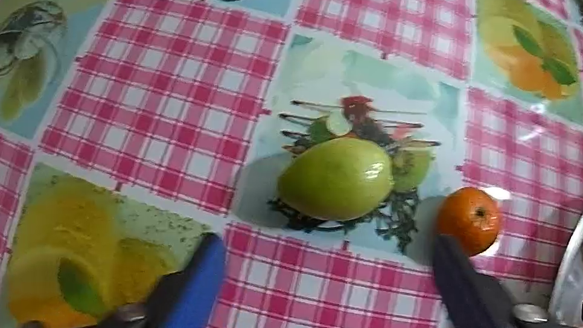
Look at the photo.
How long is the green fruit seen at (341,179) physically?
1) 5.4 cm 2) 1.9 cm 3) 3.2 cm
1)
How much is the width of the green fruit seen at (341,179)?
1) 7.1 cm 2) 3.8 cm
2)
Distance of the green fruit seen at (341,179) from the lens?
1) 10.8 cm 2) 25.3 cm 3) 16.5 cm
3)
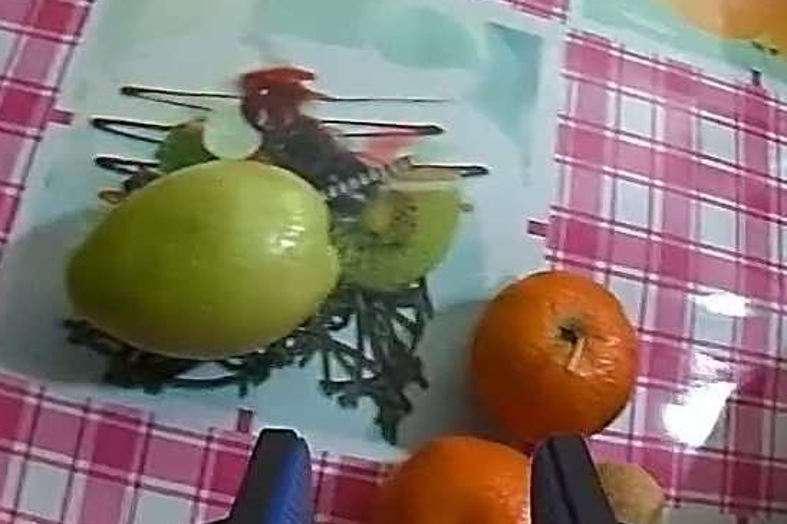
How long is the green apple physically?
1) 3.3 cm 2) 5.4 cm
2)
How much is the width of the green apple?
1) 3.7 cm 2) 1.8 cm
1)
Distance of the green apple from the lens?
1) 34.9 cm 2) 16.3 cm 3) 74.7 cm
2)
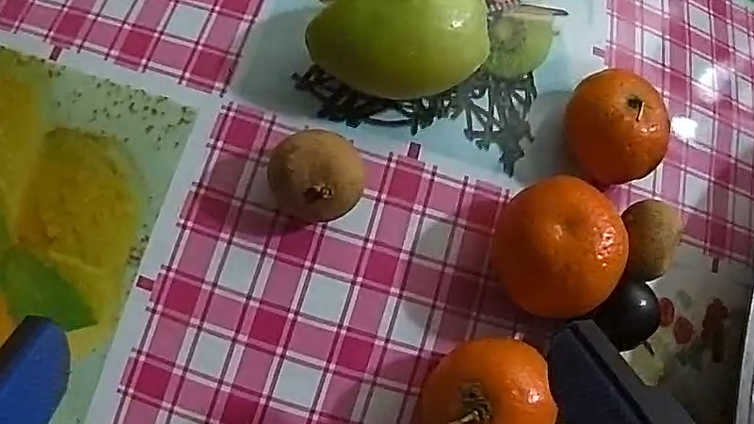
How much is the width of the kiwi seen at (317,173)?
1) 10.7 cm 2) 2.6 cm 3) 5.3 cm
2)
Distance of the dark fruit seen at (631,314) from the lens?
1) 14.5 cm 2) 22.2 cm 3) 34.0 cm
1)
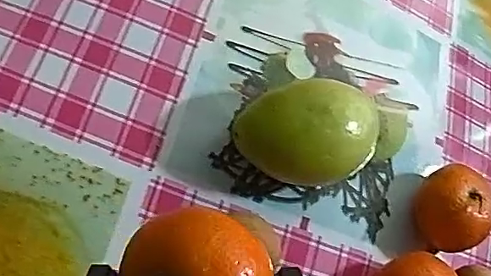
Distance of the green fruit seen at (313,129) from the lens?
1) 8.6 cm 2) 69.4 cm 3) 34.6 cm 4) 17.3 cm
4)
